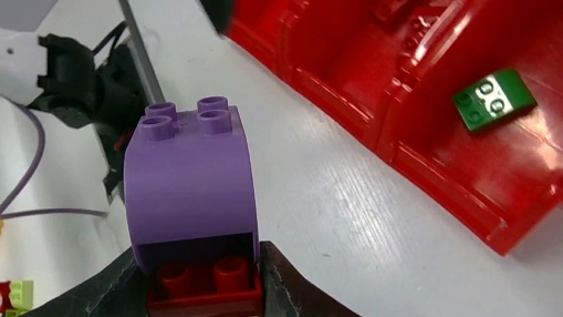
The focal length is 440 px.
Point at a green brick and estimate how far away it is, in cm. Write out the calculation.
Location: (493, 98)
Endpoints: (483, 79), (502, 119)
Span in the image = sqrt((502 - 483)^2 + (119 - 79)^2) = 44 px
Actual span ≈ 3.3 cm
Distance = focal length * actual span / span in the image = 440 * 3.3 / 44 = 33.0 cm
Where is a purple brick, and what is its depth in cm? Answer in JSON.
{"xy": [190, 179], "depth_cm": 10.8}
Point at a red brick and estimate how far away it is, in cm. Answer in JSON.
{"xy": [205, 288], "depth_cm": 12.1}
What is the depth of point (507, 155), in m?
0.322
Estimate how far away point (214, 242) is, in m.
0.116
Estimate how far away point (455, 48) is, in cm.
28.9
